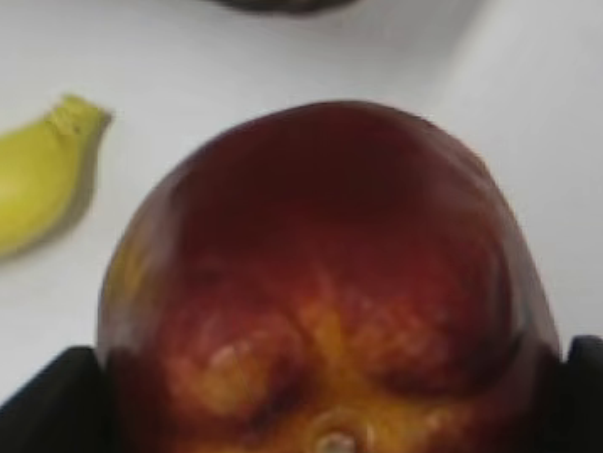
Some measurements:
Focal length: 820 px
Can you estimate how far the point at <37, 398> is from the point at <480, 413> (cm)? Digits only.
Answer: 5.3
Compute the depth of the apple seen at <325, 347> in camera coordinates. In cm, please. Digits only. Answer 'None' if you can't see it.
Answer: 9.4
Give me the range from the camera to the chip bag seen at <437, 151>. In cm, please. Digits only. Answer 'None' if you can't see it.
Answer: None
